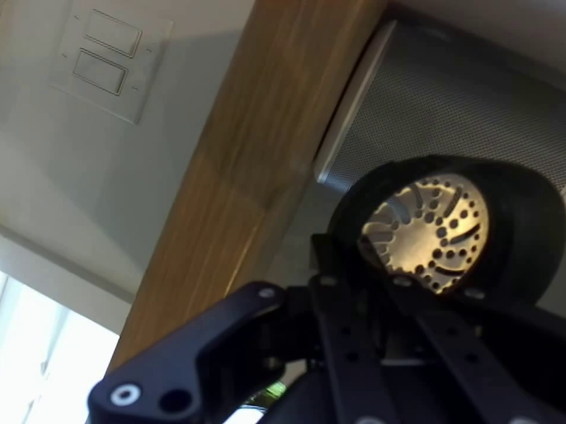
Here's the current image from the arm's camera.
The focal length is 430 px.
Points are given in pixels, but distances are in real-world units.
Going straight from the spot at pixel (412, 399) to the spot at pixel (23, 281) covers 23.4 inches.
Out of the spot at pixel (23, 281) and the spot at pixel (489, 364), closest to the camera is the spot at pixel (489, 364).
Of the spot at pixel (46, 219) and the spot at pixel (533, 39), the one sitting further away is the spot at pixel (46, 219).
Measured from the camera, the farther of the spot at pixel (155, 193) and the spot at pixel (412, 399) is the spot at pixel (155, 193).
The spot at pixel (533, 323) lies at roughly 4.3 inches from the camera.
